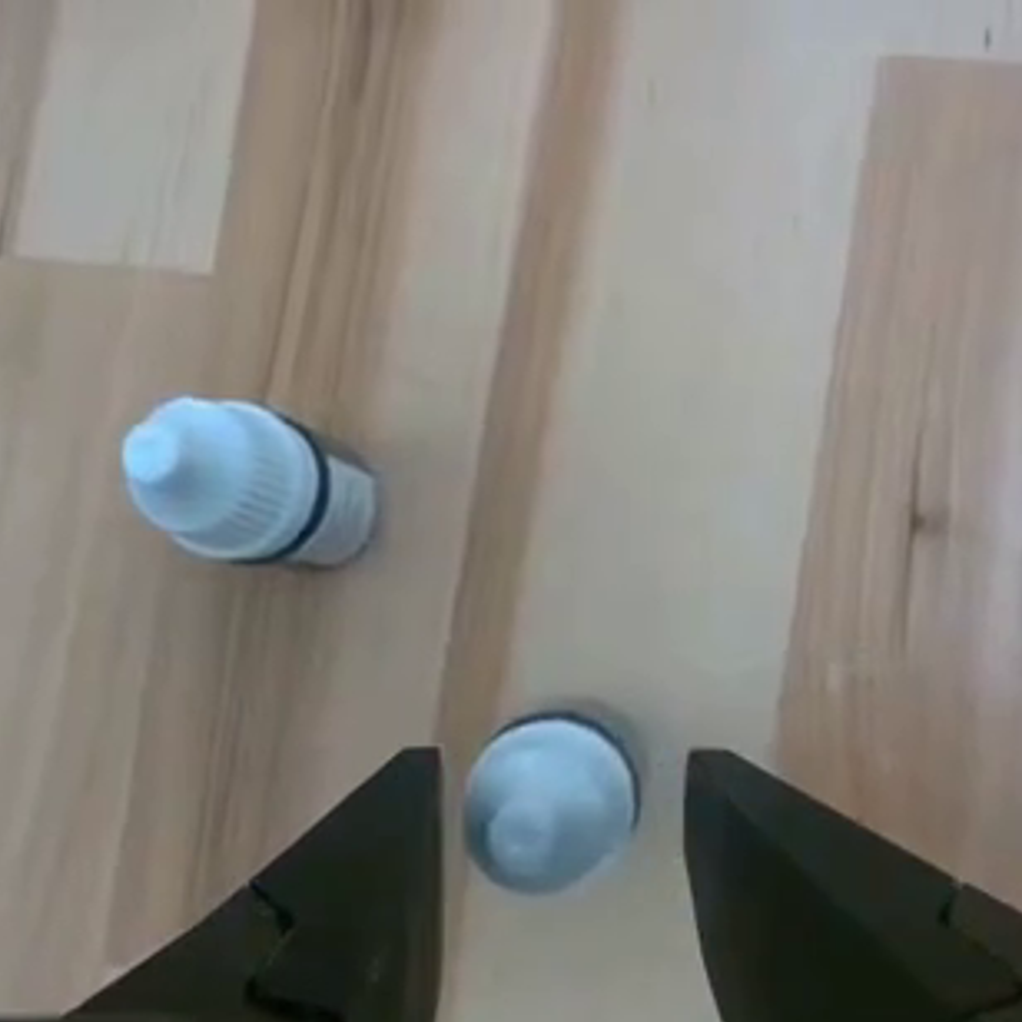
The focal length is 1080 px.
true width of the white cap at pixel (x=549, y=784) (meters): 0.018
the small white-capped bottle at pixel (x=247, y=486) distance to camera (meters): 0.115
